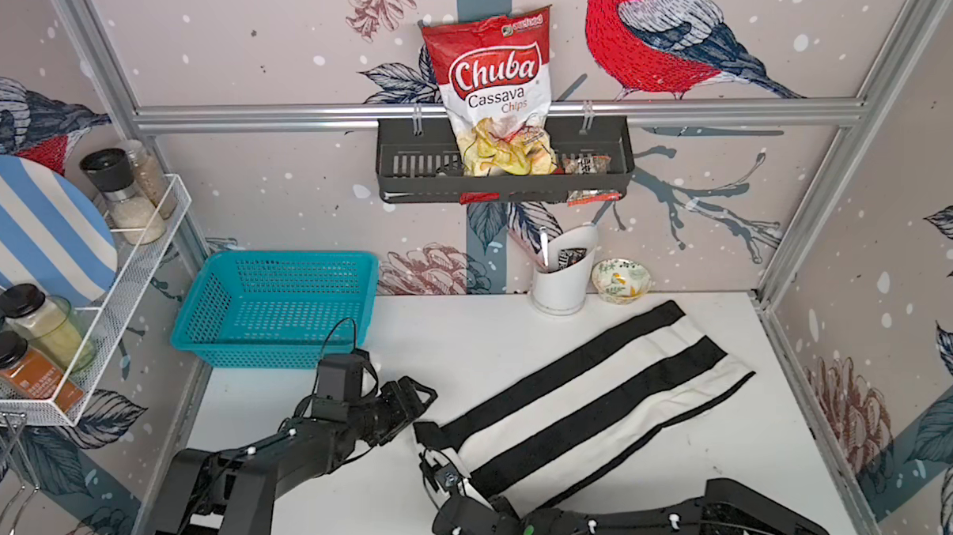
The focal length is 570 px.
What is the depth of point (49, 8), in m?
0.80
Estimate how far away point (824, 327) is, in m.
1.10
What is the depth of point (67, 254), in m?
0.76
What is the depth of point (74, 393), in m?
0.67
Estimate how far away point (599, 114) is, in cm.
92.4
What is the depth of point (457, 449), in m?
0.98
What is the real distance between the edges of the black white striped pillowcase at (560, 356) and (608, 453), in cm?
21.2
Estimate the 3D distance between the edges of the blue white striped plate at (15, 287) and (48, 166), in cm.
18.3
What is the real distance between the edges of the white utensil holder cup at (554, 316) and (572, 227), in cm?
18.3
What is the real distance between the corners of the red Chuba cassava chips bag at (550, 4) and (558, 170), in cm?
22.7
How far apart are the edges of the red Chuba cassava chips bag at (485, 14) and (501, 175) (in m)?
0.22
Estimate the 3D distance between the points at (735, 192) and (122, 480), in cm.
123.0
